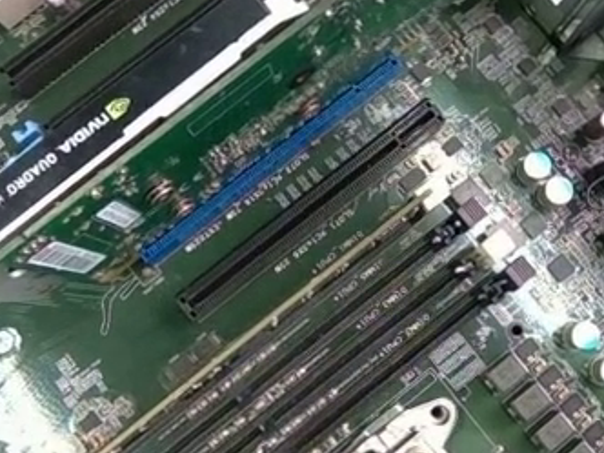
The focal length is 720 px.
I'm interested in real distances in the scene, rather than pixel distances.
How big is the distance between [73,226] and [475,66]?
4.90 inches

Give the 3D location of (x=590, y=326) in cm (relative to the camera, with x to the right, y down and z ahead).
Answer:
(7.9, 2.7, 19.3)

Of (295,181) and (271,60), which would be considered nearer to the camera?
(271,60)

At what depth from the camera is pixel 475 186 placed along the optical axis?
202mm

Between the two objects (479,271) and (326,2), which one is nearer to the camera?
(326,2)

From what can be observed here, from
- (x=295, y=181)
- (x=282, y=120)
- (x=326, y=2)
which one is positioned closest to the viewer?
(x=326, y=2)

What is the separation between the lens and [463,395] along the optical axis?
0.200 metres

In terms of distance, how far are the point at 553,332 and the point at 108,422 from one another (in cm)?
12.9

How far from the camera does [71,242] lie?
6.07 inches

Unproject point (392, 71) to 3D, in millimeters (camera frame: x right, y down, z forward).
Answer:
(25, -43, 205)

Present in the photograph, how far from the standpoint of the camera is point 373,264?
0.203 metres

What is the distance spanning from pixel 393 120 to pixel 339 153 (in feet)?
0.060

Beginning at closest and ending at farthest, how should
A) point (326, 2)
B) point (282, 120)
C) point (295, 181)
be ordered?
1. point (326, 2)
2. point (282, 120)
3. point (295, 181)

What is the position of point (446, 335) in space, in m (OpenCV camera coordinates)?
(0.040, 0.030, 0.198)

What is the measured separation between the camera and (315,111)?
0.193 m

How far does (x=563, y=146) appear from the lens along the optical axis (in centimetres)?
20.7

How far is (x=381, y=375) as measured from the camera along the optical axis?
0.197 meters

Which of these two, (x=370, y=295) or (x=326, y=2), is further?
(x=370, y=295)

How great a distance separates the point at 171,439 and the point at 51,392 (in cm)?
3.7

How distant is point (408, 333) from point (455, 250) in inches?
1.06

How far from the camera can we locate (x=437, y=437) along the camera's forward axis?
0.197 meters

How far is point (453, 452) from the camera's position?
19.8 cm
